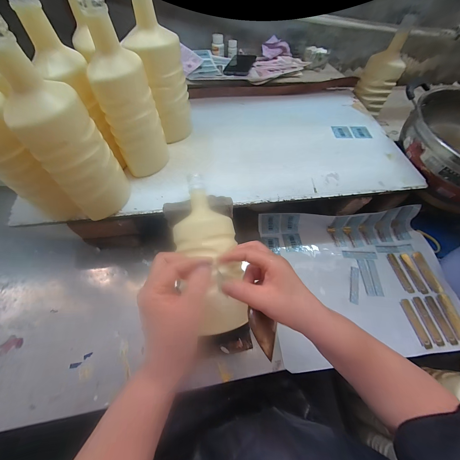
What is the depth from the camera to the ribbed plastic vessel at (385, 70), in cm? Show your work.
Edges: (415, 15), (362, 104)
Real span parallel to the image plane ≈ 28.1 cm
Apparent span = √((415 - 362)² + (104 - 15)²) = 104 px
Focal length ≈ 200 px
Distance = focal length × real span / apparent span = 200 × 28.1 / 104 = 54.0 cm
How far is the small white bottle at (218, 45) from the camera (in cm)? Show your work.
Edges: (217, 33), (217, 56)
Real span parallel to the image plane ≈ 7.5 cm
Apparent span = 56 - 33 = 23 px
Distance = focal length × real span / apparent span = 200 × 7.5 / 23 = 65.2 cm
